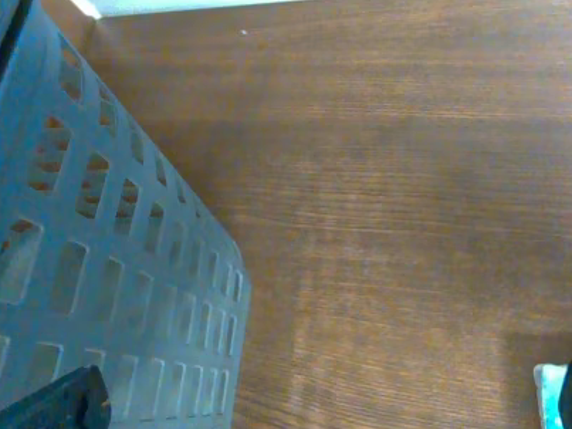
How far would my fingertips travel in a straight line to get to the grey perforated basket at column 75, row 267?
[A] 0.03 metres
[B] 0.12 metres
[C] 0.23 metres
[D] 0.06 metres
B
